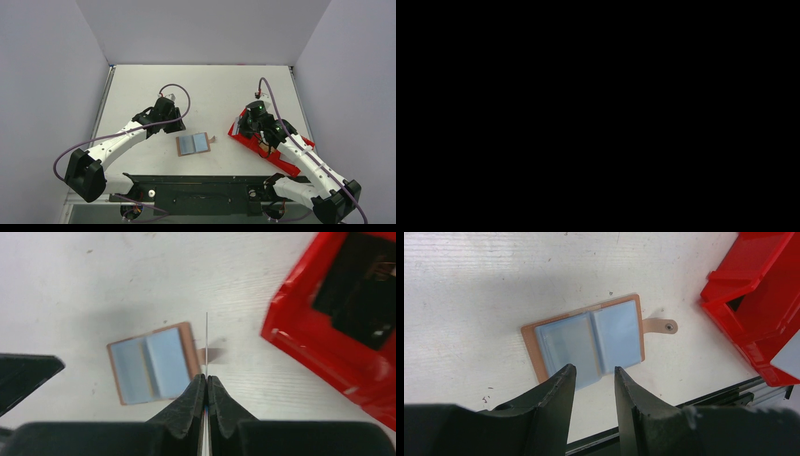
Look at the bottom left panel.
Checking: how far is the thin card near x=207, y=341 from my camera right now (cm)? 33.6 cm
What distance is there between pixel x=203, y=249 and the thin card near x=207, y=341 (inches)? 4.7 in
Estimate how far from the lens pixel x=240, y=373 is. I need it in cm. 31.8 cm
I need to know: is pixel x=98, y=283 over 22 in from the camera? no
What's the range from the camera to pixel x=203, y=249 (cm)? 32.5 cm
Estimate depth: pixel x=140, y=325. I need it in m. 0.387 m
